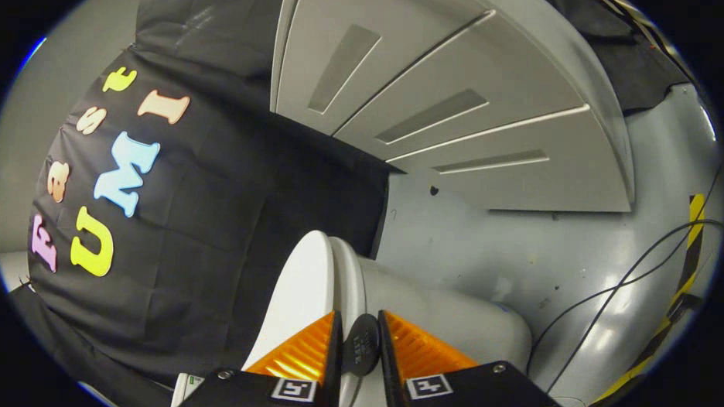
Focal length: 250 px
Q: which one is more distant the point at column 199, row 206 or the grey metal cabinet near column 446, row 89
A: Farther: the point at column 199, row 206
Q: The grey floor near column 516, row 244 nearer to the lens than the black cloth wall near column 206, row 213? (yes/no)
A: yes
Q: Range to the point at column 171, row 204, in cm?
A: Somewhere near 77.0 centimetres.
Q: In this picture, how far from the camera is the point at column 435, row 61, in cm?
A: About 14.3 centimetres.
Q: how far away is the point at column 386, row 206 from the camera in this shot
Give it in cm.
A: Close to 109.6 centimetres.
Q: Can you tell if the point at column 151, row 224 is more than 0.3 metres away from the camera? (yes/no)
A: yes
